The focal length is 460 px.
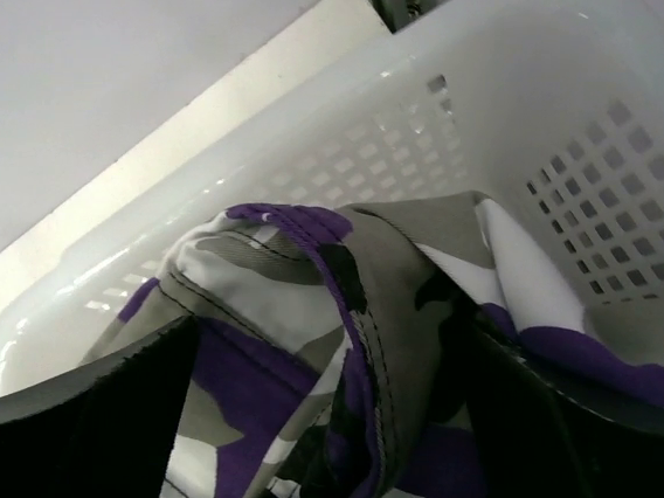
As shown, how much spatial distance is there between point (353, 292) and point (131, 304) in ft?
0.30

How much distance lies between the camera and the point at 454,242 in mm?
107

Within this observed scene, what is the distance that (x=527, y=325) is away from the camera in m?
0.09

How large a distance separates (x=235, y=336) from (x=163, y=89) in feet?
0.57

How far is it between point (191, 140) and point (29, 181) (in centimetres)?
9.5

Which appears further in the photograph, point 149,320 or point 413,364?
point 149,320

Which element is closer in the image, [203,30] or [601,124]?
[601,124]

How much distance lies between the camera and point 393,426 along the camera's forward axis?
101 mm

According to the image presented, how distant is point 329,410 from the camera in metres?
0.12

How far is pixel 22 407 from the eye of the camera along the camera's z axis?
76 millimetres

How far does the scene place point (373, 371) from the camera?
9.7 cm

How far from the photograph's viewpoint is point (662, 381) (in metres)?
0.08

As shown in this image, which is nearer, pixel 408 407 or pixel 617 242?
pixel 408 407

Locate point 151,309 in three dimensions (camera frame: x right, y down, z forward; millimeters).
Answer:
(-59, 20, 150)

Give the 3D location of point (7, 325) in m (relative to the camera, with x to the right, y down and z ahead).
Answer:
(-0.123, 0.029, 0.172)

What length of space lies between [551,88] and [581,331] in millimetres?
91

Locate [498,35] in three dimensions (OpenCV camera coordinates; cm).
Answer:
(5.2, -6.6, 14.2)

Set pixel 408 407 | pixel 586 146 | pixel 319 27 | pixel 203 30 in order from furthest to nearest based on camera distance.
1. pixel 319 27
2. pixel 203 30
3. pixel 586 146
4. pixel 408 407

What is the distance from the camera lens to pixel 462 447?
109 millimetres

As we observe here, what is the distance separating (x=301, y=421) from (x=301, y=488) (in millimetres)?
17

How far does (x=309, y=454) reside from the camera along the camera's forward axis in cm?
11.9

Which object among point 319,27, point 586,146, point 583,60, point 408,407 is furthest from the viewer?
point 319,27

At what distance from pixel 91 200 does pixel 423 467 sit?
269 mm
